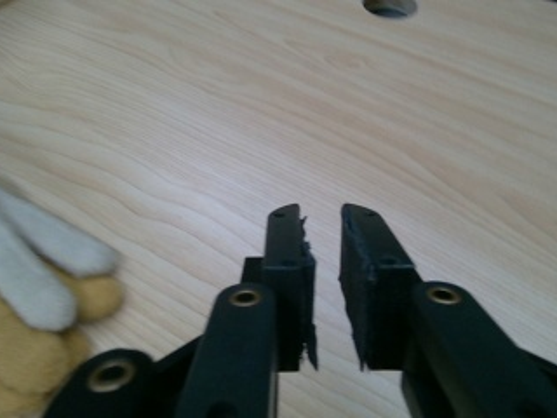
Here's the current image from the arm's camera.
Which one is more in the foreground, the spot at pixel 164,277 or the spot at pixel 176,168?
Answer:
The spot at pixel 164,277
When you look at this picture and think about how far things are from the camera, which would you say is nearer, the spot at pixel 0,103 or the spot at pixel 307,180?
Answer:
The spot at pixel 307,180
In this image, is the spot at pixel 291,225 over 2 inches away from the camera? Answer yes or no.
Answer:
Yes
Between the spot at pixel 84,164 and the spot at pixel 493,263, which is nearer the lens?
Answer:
The spot at pixel 493,263
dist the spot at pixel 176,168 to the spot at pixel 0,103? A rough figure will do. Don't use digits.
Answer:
Six inches
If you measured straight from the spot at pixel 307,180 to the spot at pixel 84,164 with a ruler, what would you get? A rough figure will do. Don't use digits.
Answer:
Five inches
